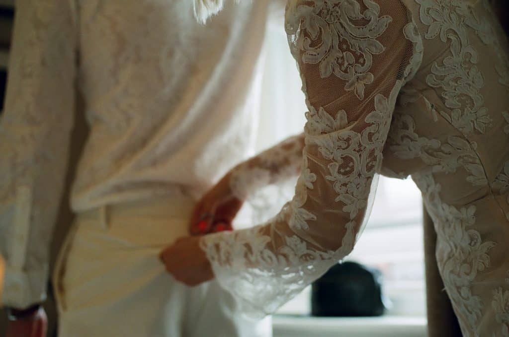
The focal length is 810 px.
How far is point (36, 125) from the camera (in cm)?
225.6
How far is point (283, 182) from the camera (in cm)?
209.8
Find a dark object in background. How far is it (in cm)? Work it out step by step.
Location: (348, 292)
Endpoints: (311, 295), (381, 289)
Apparent size = √((381 - 311)² + (295 - 289)²) = 70 px
Physical size ≈ 23.4 cm
Distance = focal length · physical size / apparent size = 810 · 23.4 / 70 = 270.8 cm
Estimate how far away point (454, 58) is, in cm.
162.0
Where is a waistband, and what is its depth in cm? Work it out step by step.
Location: (141, 209)
Endpoints: (77, 216), (195, 203)
Apparent size = √((195 - 77)² + (216 - 203)²) = 119 px
Physical size ≈ 31.1 cm
Distance = focal length · physical size / apparent size = 810 · 31.1 / 119 = 211.7 cm
